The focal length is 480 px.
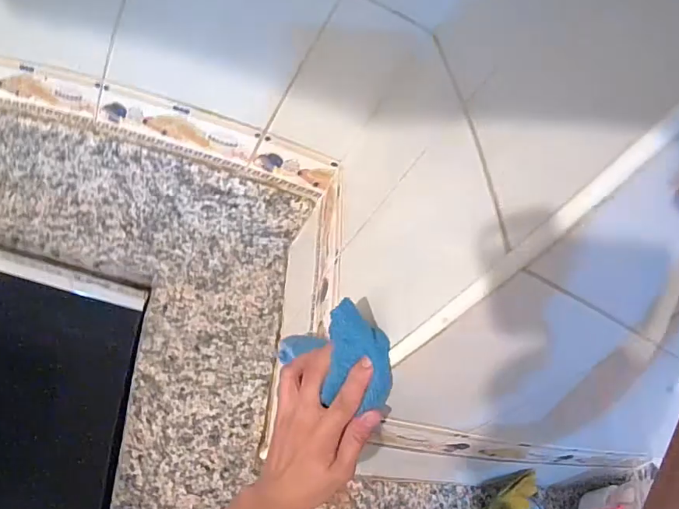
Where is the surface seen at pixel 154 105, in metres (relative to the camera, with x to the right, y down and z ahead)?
(-0.210, -0.181, 0.512)

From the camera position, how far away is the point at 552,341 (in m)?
0.30

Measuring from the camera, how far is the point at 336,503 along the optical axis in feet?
1.65

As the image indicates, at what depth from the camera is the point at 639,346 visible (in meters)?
0.31

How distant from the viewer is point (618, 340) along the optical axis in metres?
0.30

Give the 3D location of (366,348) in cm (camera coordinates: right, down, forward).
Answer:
(1.9, 6.4, 32.6)

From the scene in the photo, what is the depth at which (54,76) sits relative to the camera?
18.24 inches

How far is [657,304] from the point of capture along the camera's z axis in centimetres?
26.5

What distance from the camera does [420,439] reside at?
44.0 cm

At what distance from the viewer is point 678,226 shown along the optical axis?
210 millimetres

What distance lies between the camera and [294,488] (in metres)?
0.33

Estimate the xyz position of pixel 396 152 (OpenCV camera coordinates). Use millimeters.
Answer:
(61, -111, 504)
